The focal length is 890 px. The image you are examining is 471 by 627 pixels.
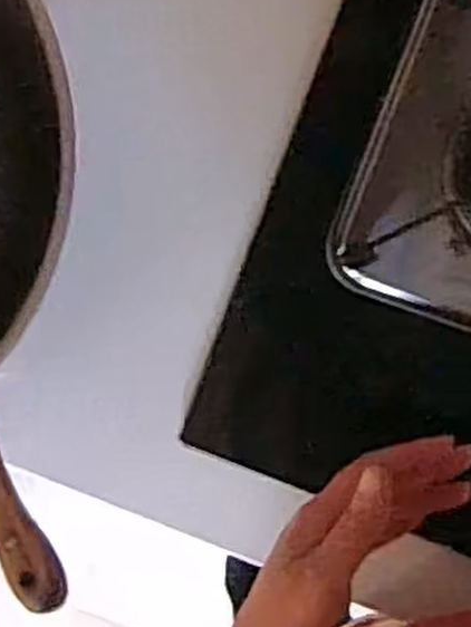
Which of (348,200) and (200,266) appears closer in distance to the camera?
(348,200)

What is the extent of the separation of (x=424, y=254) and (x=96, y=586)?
1.210 m

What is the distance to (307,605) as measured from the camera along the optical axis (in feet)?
1.357

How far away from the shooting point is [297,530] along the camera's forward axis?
1.405 feet

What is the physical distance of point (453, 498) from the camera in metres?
0.478

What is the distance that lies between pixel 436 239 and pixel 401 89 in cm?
9.9

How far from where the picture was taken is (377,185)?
1.985 ft

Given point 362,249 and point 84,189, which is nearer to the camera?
point 362,249

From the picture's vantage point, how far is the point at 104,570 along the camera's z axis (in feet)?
5.312

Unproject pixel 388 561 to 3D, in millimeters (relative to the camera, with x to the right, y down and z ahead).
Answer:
(107, 174, 617)

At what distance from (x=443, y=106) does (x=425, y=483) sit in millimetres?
263

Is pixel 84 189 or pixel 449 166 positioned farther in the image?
pixel 84 189

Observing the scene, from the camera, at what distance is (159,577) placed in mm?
1631

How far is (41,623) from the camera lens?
1568 millimetres

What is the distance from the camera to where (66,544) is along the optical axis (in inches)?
62.35

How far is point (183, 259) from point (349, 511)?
49.1 cm

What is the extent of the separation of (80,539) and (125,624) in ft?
0.606

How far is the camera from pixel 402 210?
0.604m

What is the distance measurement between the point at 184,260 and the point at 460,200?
339 mm

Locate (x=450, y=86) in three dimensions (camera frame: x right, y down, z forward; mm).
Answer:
(135, -143, 596)

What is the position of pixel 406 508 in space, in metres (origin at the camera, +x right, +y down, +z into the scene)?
(0.087, 0.099, 0.451)
